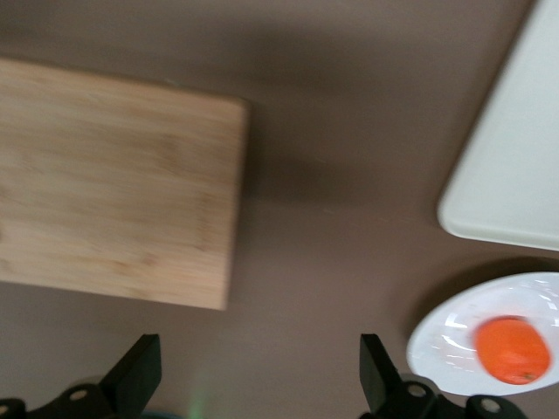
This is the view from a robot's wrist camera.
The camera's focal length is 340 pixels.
What's the grasp width for the orange at column 513, row 353? [inches] Format: JSON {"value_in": 3}
Guess how far the orange at column 513, row 353 is from the lens. [inches] Format: JSON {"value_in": 14}
How far from the board at column 120, row 170 is the white plate at column 441, row 351? [inches] Format: JSON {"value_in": 17}
Of the two, the board at column 120, row 170 and the white plate at column 441, row 351, which is closest to the camera? Format: JSON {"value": "board"}
